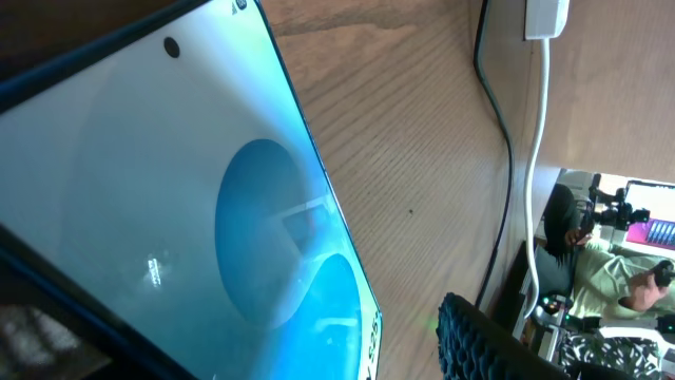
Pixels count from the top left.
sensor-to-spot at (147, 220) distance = 2.5 inches
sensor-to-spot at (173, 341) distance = 2.6 inches
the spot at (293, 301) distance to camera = 4.0 inches
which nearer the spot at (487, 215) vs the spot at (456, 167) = the spot at (456, 167)
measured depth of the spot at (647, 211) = 71.8 inches
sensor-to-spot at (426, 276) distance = 9.2 inches
